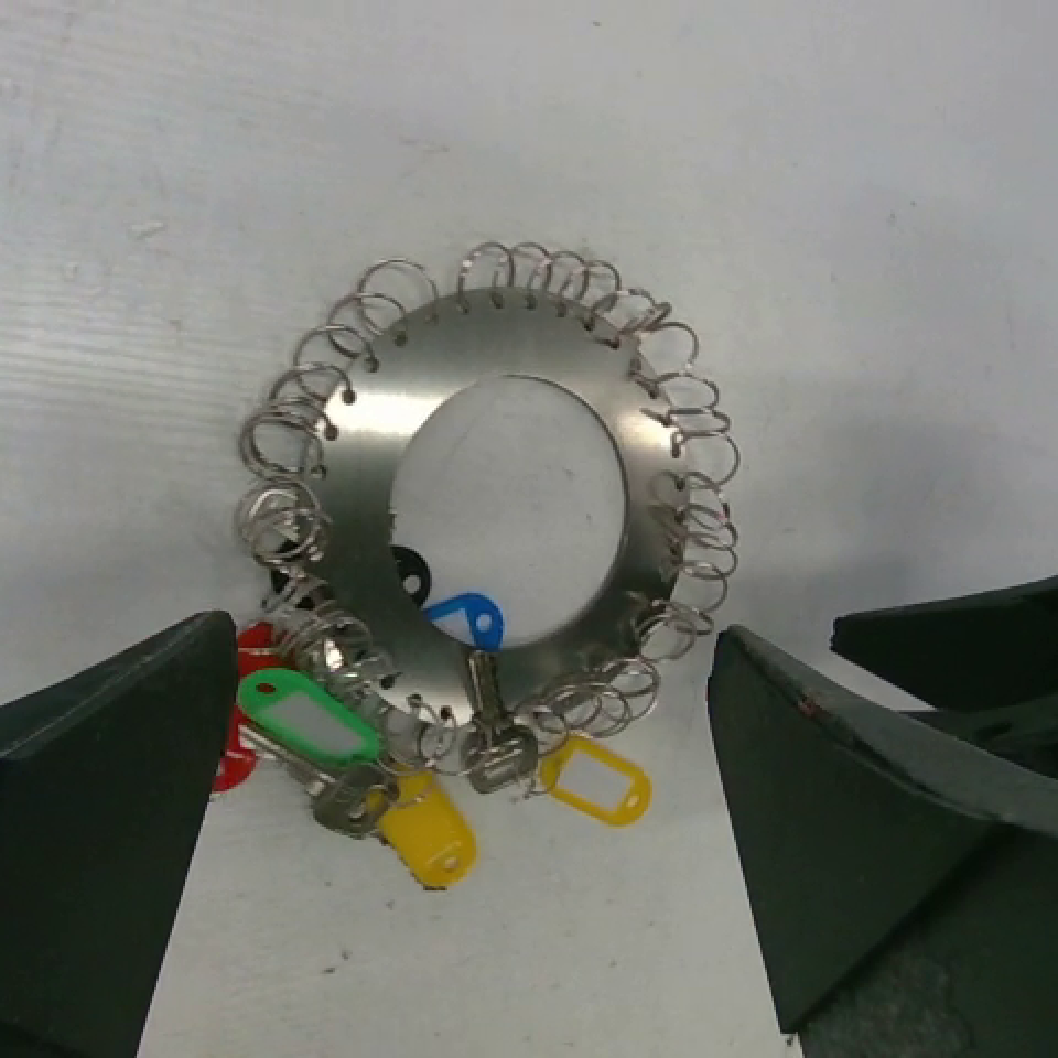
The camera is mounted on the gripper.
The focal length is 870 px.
(1) Suppose this picture is shown in a mirrored, selfie-style preview. Does the green key at column 278, row 699 appear on the left or right side of the yellow tag at column 587, row 776?
Solution: right
(2) Should a person facing the camera turn left to look at the green key at column 278, row 699?
Solution: no
